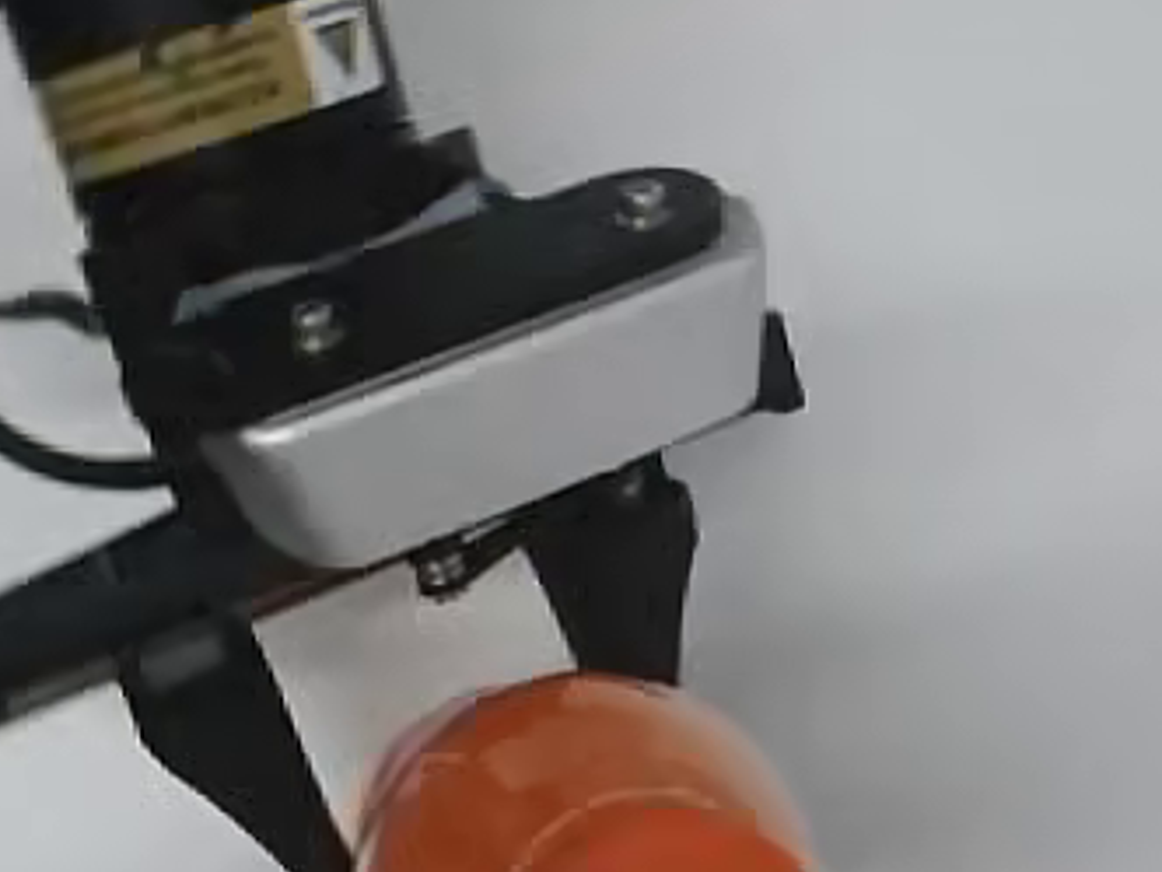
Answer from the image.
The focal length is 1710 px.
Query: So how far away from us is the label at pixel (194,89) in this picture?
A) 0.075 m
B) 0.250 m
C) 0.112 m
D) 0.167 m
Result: B)
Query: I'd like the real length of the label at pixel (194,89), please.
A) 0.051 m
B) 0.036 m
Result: A)
